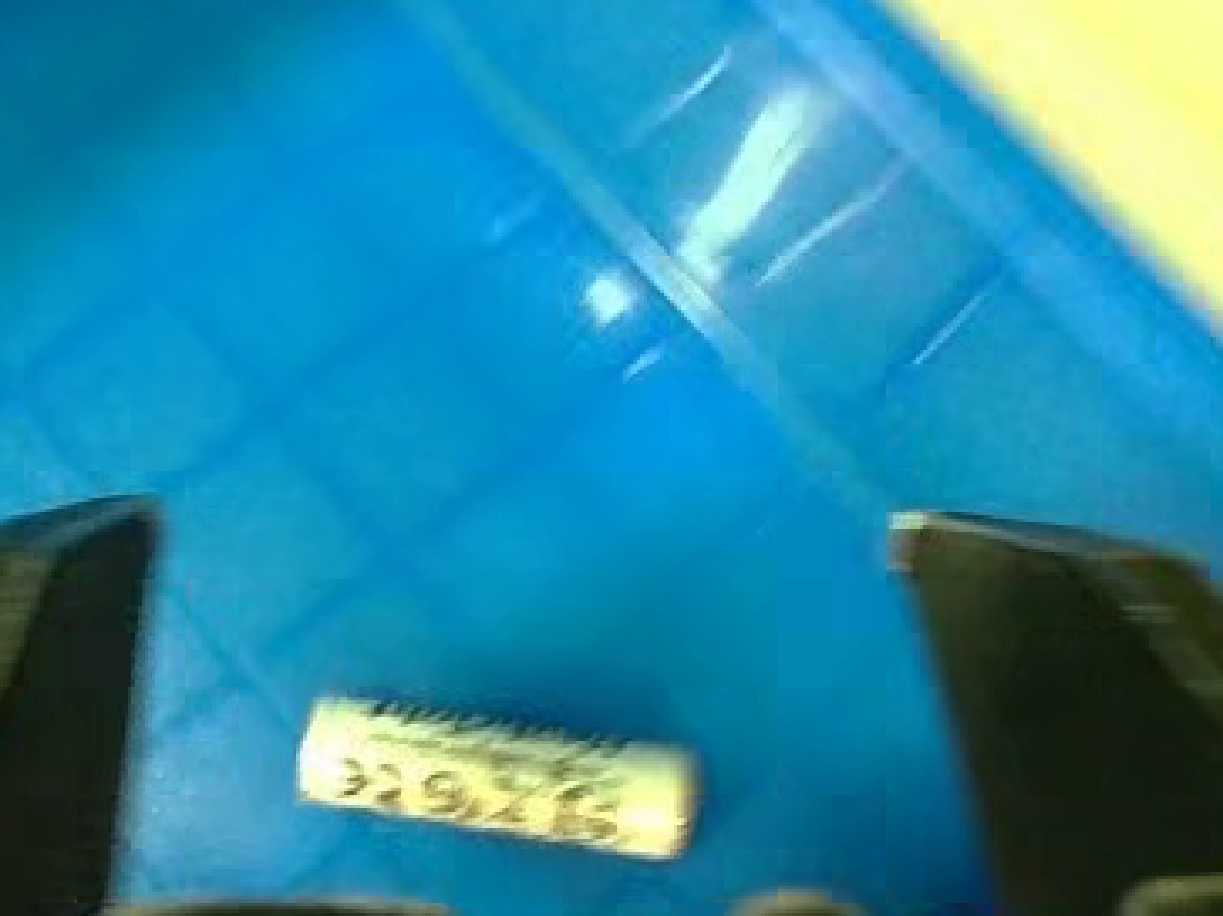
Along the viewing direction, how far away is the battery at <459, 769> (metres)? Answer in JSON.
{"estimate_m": 0.161}
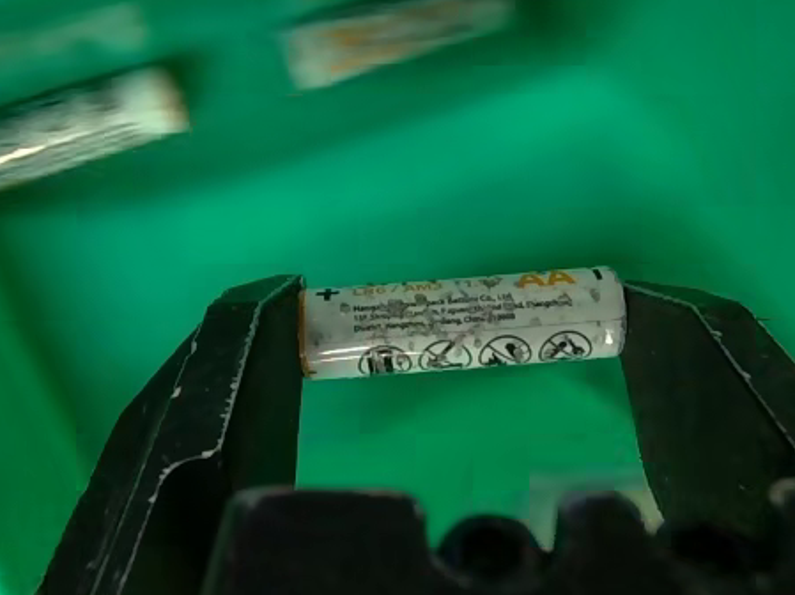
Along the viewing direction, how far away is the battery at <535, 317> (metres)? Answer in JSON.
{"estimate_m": 0.104}
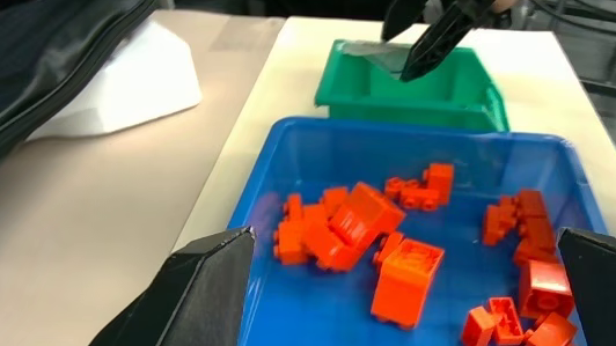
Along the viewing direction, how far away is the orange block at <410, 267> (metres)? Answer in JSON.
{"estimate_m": 0.280}
